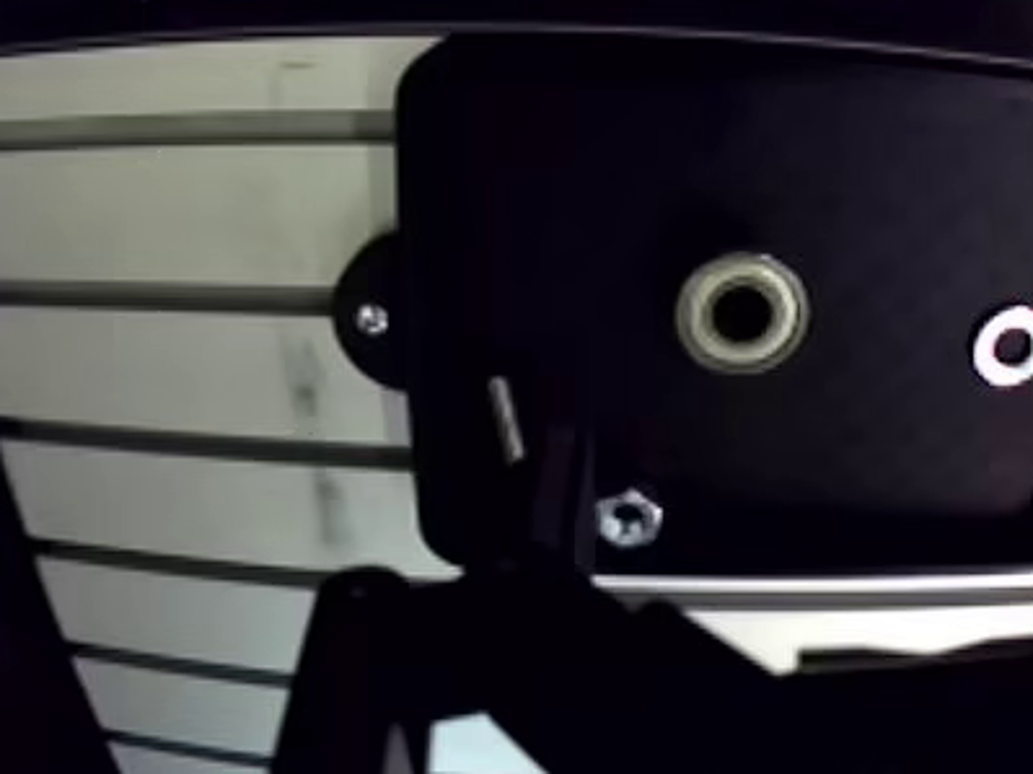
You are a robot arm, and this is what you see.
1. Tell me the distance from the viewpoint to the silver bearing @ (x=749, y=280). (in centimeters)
25.2 centimetres
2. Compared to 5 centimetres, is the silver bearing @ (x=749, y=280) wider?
nope
